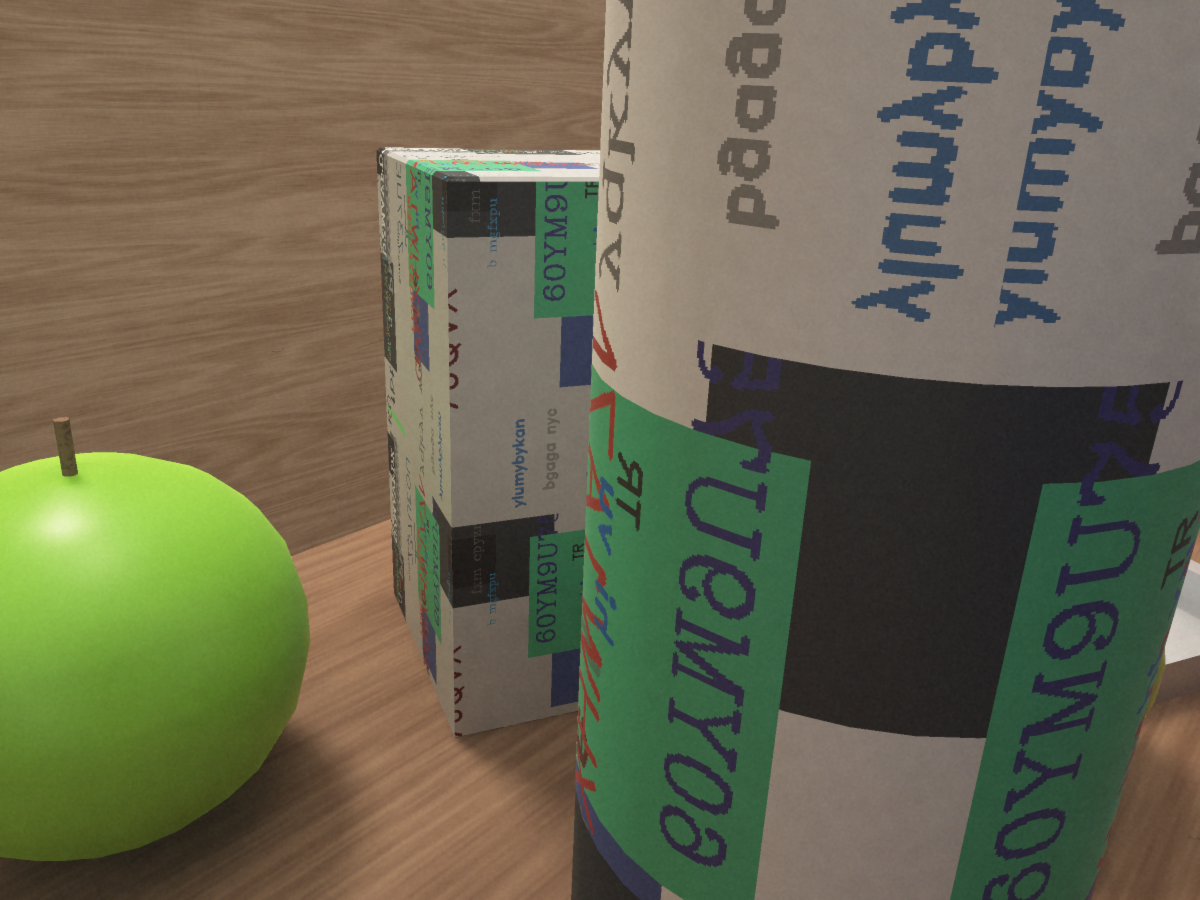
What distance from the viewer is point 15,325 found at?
0.501 metres

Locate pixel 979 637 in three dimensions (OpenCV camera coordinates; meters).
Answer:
(0.037, 0.019, 0.095)

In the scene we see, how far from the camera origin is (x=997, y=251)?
0.082 m

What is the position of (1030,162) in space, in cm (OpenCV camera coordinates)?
(3.5, -2.4, 7.9)

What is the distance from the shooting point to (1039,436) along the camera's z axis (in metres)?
0.088

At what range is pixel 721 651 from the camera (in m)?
0.105

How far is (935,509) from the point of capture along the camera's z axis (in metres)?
0.091

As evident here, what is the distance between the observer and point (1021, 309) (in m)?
0.084

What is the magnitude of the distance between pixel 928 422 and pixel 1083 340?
0.048ft

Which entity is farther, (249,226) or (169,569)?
(249,226)

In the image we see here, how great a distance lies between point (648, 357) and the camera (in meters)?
0.103

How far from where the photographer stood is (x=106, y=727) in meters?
0.150

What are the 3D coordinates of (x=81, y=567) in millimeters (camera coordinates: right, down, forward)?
(-82, 19, 153)

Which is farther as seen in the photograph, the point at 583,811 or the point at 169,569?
the point at 169,569

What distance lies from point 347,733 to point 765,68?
0.178m

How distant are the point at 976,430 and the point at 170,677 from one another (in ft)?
0.423

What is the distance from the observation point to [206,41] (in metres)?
0.538

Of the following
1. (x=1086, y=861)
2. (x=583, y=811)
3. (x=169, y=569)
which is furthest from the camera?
(x=169, y=569)

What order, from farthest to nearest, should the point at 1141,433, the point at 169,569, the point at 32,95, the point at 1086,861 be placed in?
1. the point at 32,95
2. the point at 169,569
3. the point at 1086,861
4. the point at 1141,433

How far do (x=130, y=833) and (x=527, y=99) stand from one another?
0.660 meters

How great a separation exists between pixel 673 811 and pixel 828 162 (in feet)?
0.251

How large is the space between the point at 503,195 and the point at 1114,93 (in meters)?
0.117

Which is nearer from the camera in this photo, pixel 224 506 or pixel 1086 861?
pixel 1086 861
